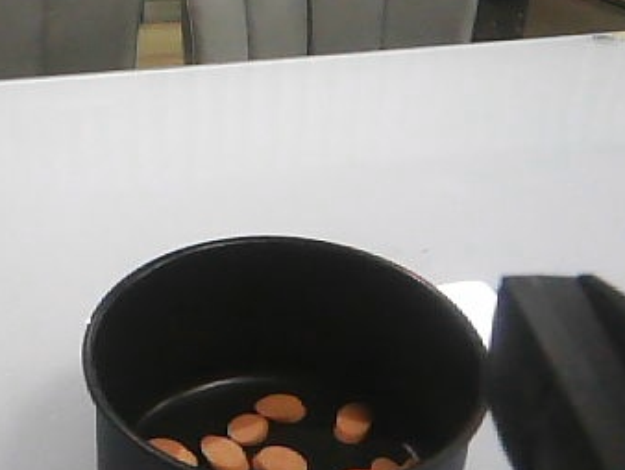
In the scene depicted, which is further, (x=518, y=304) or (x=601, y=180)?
(x=601, y=180)

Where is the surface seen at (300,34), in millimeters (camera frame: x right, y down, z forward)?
(-17, -320, 1431)

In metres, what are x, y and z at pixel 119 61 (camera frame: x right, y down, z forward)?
(-0.275, -0.245, 1.259)

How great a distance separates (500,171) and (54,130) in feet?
1.233

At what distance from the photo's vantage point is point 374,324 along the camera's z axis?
45.4cm

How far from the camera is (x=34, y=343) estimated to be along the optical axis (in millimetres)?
513

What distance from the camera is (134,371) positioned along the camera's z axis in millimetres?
437

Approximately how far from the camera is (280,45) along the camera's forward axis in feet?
4.633

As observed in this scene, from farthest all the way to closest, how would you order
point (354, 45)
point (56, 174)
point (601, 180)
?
point (354, 45) → point (601, 180) → point (56, 174)

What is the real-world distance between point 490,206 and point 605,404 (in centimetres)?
62.5

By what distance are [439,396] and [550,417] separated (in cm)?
34.1

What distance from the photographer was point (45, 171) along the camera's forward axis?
0.698 m

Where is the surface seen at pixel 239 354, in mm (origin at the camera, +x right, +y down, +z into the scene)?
(-39, 62, 485)

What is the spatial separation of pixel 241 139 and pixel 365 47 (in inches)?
28.48

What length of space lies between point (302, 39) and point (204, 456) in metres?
1.076

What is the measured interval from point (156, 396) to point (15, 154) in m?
0.337

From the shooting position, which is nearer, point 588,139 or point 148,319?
point 148,319

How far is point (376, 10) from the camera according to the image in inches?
56.30

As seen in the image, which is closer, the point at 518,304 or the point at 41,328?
the point at 518,304

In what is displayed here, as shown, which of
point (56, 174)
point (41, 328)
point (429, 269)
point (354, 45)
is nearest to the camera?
point (41, 328)

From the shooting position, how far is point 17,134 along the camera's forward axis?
2.455 ft

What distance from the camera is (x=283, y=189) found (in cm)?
70.2

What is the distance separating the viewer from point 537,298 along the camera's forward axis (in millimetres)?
104
